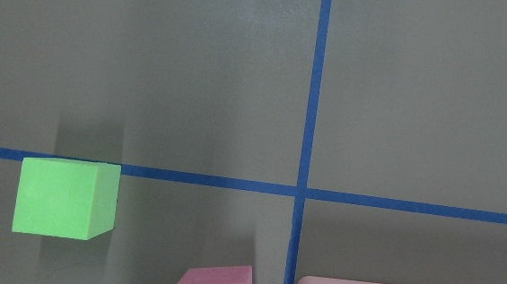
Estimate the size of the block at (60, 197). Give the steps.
Physical span ≈ 8.1 cm
Opposite edges: (18, 192), (116, 204)
Span in pixels = sqrt((116 - 18)^2 + (204 - 192)^2) = 99 px
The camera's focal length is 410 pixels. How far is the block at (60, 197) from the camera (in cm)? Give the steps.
Depth = focal length * physical span / span in pixels = 410 * 8.1 / 99 = 33.5 cm
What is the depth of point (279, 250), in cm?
40.1
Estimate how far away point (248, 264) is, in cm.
39.9
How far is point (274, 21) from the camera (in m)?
0.412
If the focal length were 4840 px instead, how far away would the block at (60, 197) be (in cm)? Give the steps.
Depth = focal length * physical span / span in pixels = 4840 * 8.1 / 99 = 396.0 cm
